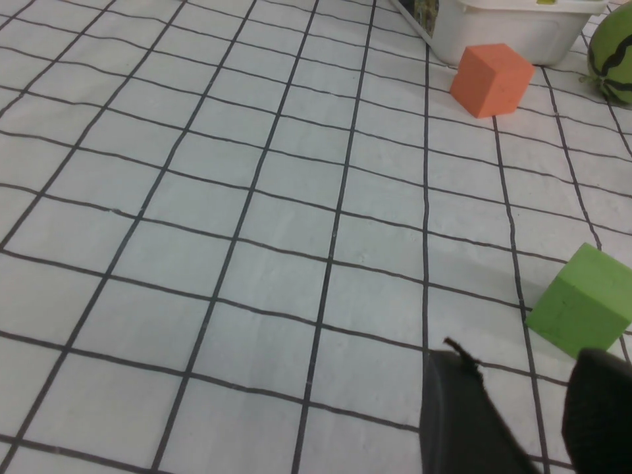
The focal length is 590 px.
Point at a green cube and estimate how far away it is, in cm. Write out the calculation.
Position in the image: (588, 299)
Edge pixels: (559, 347), (619, 262)
Span in the image = sqrt((619 - 559)^2 + (347 - 262)^2) = 104 px
Physical span: about 4.7 cm
Depth = focal length * physical span / span in the image = 590 * 4.7 / 104 = 26.7 cm
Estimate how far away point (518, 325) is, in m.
0.281
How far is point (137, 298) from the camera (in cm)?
25.1
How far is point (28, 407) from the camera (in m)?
0.207
